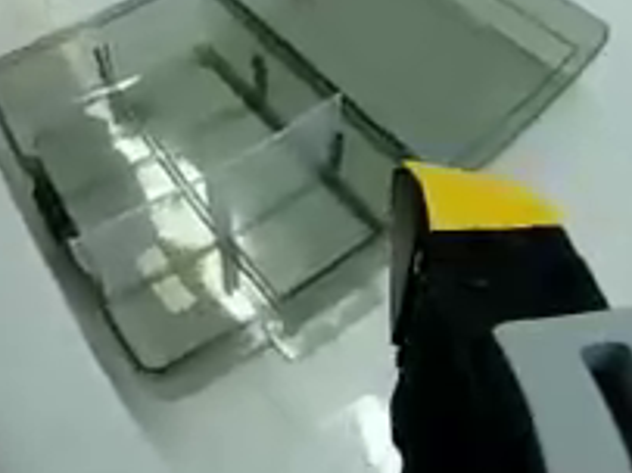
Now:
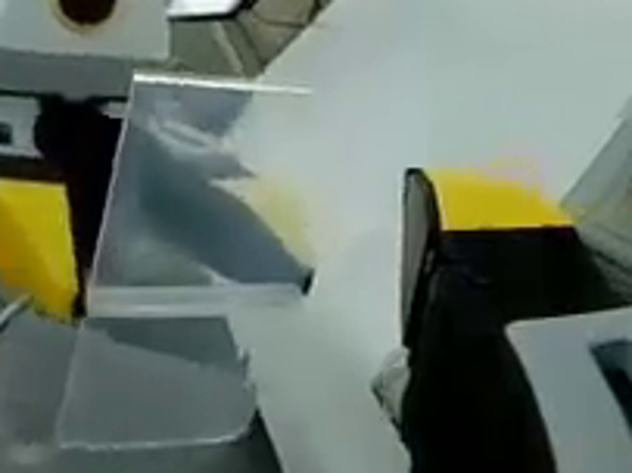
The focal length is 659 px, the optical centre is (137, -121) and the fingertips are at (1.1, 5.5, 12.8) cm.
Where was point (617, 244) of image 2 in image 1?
[271, 22]
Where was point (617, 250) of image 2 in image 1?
[271, 26]
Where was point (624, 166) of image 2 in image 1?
out of view
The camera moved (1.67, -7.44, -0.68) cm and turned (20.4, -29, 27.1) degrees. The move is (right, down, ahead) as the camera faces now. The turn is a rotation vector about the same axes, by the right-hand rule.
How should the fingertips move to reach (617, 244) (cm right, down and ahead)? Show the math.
In image 1: (271, 22)
Lens distortion: too large to triangulate
Depth by eye ~ 19.7 cm
Right of the camera ~ 21.1 cm
Down from the camera ~ 16.0 cm
From the fingertips = (right, down, depth) - fingertips = (21.1, 16.0, 19.7) - (1.1, 5.5, 12.8) = (20.0, 10.5, 6.9) cm
Would closing now pinch that exact spot? no
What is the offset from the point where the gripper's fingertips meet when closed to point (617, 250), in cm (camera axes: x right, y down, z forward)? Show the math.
In image 1: (271, 26)
Lens distortion: too large to triangulate
Depth by eye ~ 19.3 cm
Right of the camera ~ 20.8 cm
Down from the camera ~ 16.1 cm
From the fingertips = (right, down, depth) - fingertips = (20.8, 16.1, 19.3) - (1.1, 5.5, 12.8) = (19.7, 10.6, 6.5) cm
Would closing now pinch that exact spot? no
